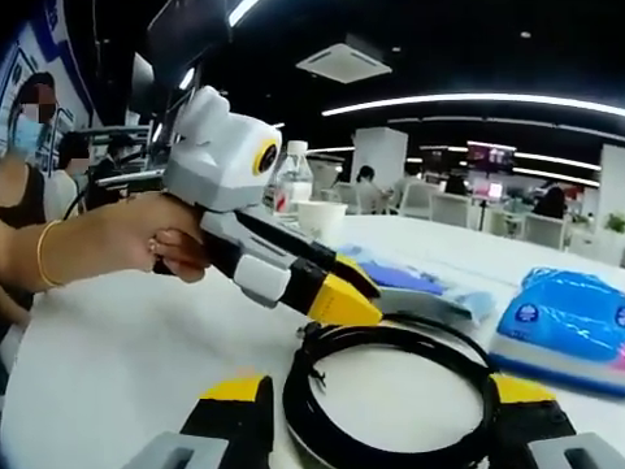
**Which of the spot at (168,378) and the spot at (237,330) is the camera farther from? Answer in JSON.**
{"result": "spot at (237,330)"}

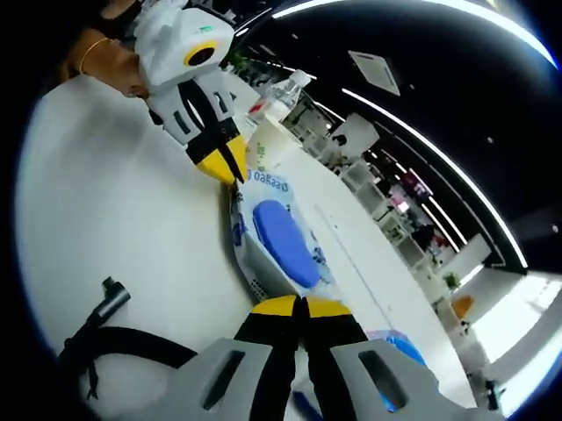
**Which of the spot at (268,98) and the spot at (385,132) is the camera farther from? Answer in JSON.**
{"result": "spot at (385,132)"}

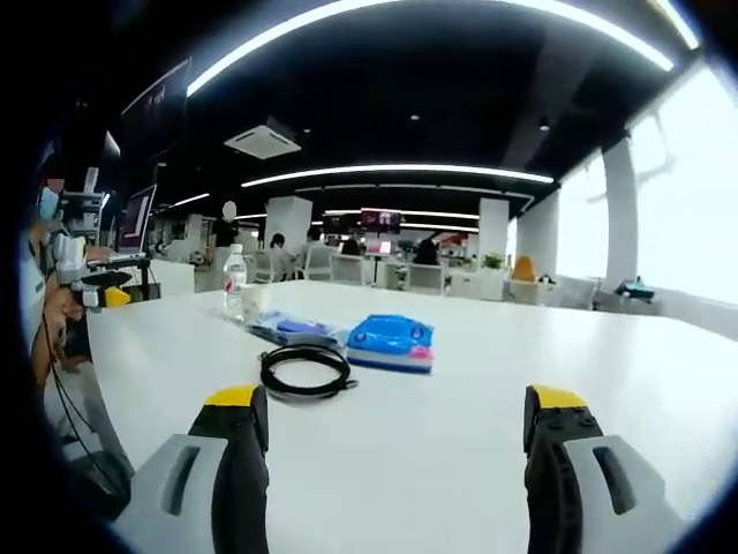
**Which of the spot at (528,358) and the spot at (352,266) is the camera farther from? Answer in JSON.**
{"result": "spot at (352,266)"}

